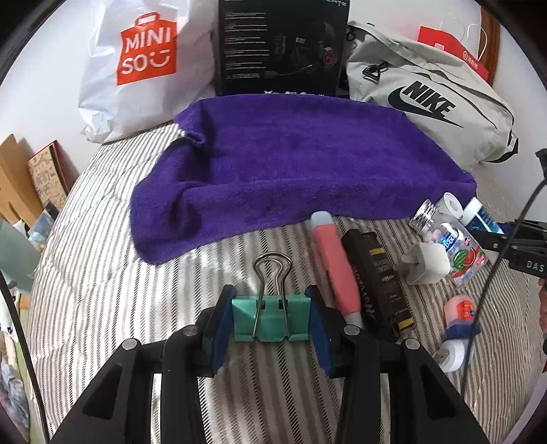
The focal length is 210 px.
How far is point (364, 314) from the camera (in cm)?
11.3
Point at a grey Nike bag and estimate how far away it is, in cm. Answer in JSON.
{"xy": [390, 82], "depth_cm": 24.6}
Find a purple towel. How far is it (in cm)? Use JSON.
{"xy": [255, 161], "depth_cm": 19.7}
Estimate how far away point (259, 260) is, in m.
0.14
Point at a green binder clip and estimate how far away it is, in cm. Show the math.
Pixel: (270, 318)
Edges: (237, 296), (306, 296)
Size in the image = 306 - 237 = 69 px
Real size: about 3.7 cm
Depth = focal length * real size / size in the image = 210 * 3.7 / 69 = 11.3 cm
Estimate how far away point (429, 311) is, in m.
0.12
